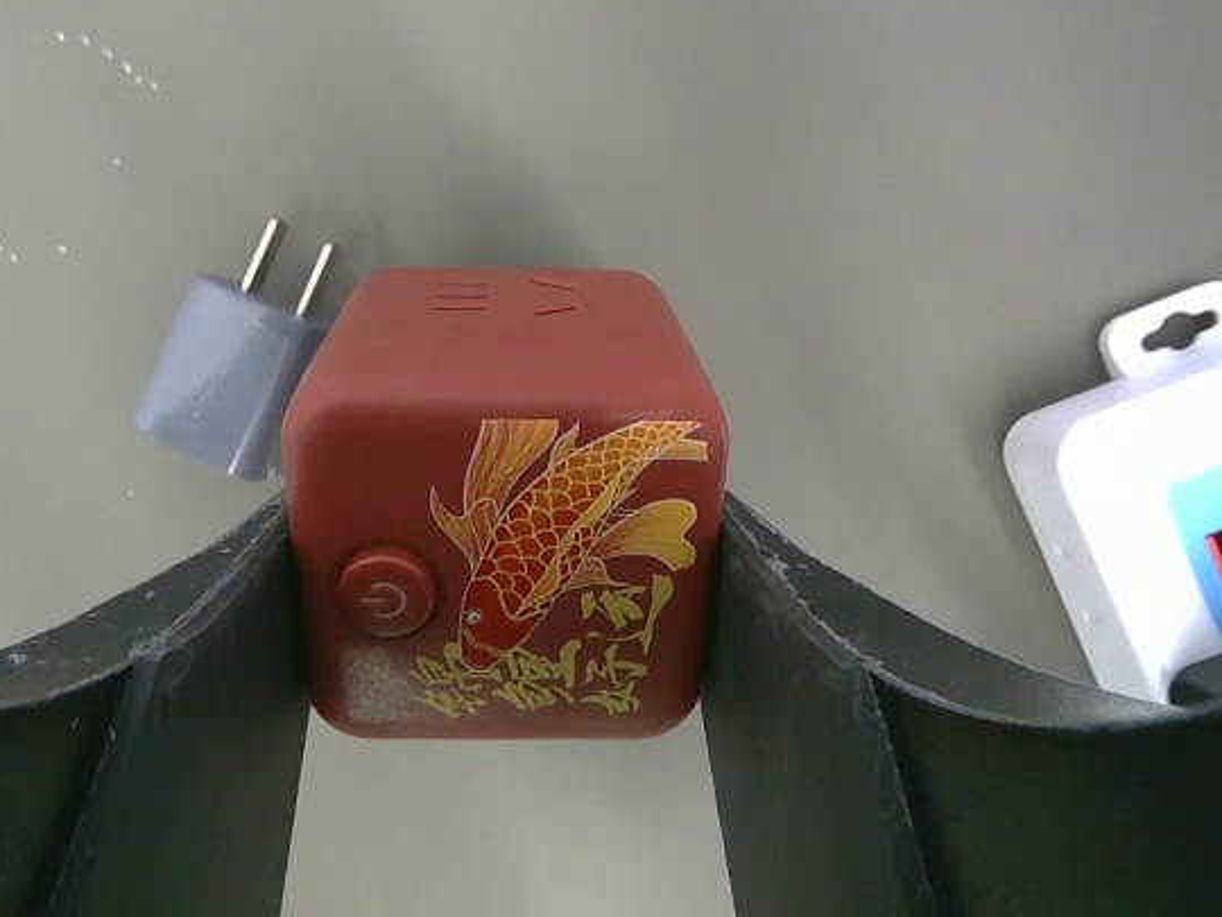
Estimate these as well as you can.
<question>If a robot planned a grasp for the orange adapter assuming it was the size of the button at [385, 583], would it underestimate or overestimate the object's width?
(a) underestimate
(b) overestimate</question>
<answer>(a) underestimate</answer>
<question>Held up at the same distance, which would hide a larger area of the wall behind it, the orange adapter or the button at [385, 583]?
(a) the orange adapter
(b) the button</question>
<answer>(a) the orange adapter</answer>
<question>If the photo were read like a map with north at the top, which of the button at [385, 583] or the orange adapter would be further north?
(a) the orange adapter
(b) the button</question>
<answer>(a) the orange adapter</answer>
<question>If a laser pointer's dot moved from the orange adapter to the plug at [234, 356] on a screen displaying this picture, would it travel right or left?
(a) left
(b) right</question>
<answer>(a) left</answer>
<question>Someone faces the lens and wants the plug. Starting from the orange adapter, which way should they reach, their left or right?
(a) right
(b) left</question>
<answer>(a) right</answer>
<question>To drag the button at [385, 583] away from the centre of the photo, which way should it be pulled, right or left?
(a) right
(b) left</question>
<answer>(b) left</answer>
